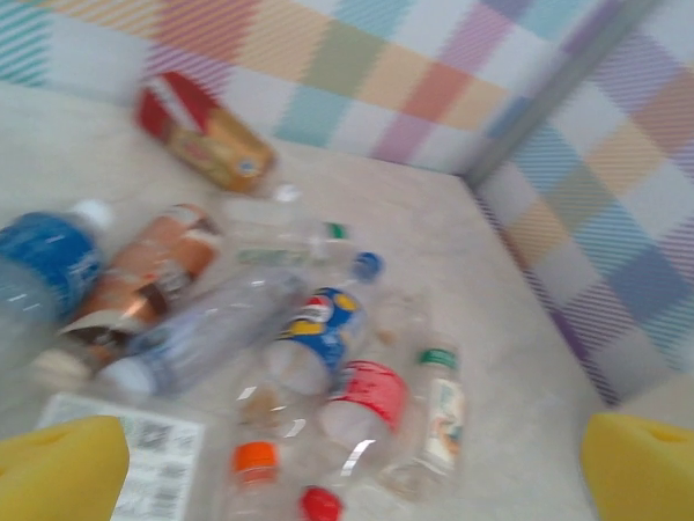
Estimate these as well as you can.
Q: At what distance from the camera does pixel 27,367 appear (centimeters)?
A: The camera is 28.4 centimeters from pixel 27,367.
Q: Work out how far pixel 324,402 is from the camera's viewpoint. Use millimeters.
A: Looks like 357 millimeters.
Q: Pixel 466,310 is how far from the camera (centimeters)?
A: About 59.2 centimeters.
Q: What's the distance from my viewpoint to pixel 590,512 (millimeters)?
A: Looks like 476 millimeters.
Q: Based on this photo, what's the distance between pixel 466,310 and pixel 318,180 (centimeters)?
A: Approximately 25.9 centimeters.
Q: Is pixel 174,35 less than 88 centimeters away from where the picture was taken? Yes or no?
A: yes
